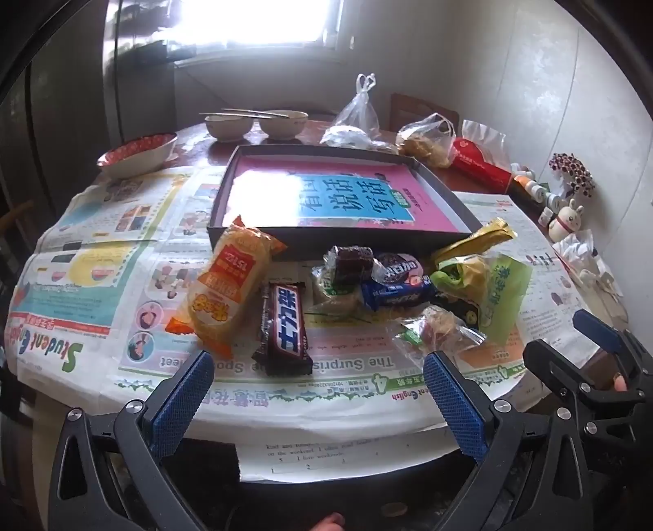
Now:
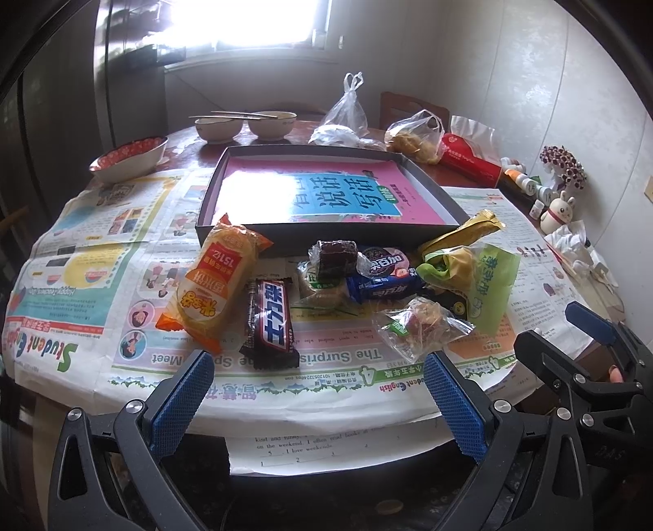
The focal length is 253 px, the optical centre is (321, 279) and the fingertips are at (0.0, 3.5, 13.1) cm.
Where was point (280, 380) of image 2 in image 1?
[293, 387]
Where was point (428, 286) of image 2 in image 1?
[441, 294]
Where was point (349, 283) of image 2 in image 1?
[364, 289]
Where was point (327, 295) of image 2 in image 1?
[342, 302]
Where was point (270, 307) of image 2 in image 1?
[284, 312]
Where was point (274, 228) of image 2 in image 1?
[288, 232]
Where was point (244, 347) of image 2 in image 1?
[256, 353]
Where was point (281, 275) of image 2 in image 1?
[294, 280]
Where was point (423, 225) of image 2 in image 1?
[436, 232]
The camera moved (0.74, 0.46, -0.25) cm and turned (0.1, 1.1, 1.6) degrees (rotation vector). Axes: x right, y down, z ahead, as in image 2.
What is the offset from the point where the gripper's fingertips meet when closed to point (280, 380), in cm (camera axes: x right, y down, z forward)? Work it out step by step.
Same point in image 1: (293, 387)
Lens distortion: small
Without the rotation = (293, 387) rotated by (-0.1, -1.1, -1.6) degrees = (291, 389)
Parallax in x = 291 - 280 = 11 px
Pixels from centre = 291 - 321 = -30 px
Depth = (focal length × move right - pixels from centre × move ahead) / parallax = (253 × 0.74 - (-30) × (-0.25)) / 11 = (187.22 - 7.5) / 11 = 179.72 / 11 = 16.3 cm
Right of the camera ≈ -2.8 cm
Down from the camera ≈ 7.0 cm
Offset = (right, down, depth) - fingertips = (-2.8, 7.0, 16.3) - (0.0, 3.5, 13.1) = (-2.8, 3.5, 3.2) cm
Between the fingers? no
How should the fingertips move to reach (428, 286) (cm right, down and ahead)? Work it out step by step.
Same point in image 1: (441, 294)
Lens distortion: small
Without the rotation = (441, 294) rotated by (-0.1, -1.1, -1.6) degrees = (435, 291)
Parallax in x = 435 - 428 = 7 px, too small to triangulate
Depth by eye ≈ 20.4 cm
Right of the camera ≈ 9.2 cm
Down from the camera ≈ 0.6 cm
Offset = (right, down, depth) - fingertips = (9.2, 0.6, 20.4) - (0.0, 3.5, 13.1) = (9.2, -2.9, 7.3) cm
Between the fingers? no
